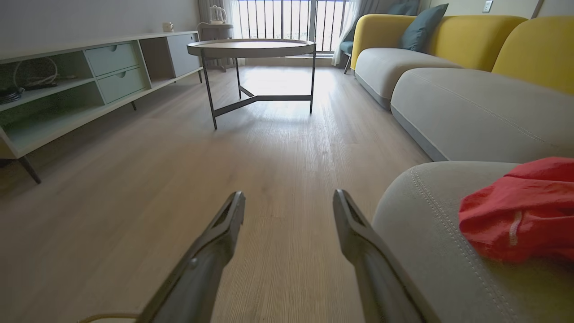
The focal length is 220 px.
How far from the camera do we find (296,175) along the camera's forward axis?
97.1cm

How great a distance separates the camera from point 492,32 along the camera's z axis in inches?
50.24

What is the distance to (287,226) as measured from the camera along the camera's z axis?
726 mm

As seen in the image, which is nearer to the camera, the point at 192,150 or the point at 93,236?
the point at 93,236

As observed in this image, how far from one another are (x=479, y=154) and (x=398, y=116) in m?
0.67

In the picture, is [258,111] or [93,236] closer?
[93,236]

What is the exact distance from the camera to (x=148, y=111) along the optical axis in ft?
5.54

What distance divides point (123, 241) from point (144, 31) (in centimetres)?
212.7

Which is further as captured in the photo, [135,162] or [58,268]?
[135,162]

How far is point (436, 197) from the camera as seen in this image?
35.0 centimetres

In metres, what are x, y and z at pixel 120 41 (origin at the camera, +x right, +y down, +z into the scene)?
(-1.021, -0.733, 1.327)

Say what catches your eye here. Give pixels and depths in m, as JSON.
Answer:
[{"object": "low cabinet", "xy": [89, 76], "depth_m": 1.173}, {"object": "round coffee table", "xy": [251, 46], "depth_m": 1.244}, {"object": "clothing", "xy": [520, 215], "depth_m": 0.217}]

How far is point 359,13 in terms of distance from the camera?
2919 millimetres

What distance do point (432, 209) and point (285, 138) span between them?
0.98m

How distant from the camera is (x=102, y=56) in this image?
4.014ft

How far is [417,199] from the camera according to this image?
37.7cm

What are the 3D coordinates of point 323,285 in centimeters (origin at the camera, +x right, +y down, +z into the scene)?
(9.4, 32.0, 56.1)

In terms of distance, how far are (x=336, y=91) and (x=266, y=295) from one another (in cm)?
189.4
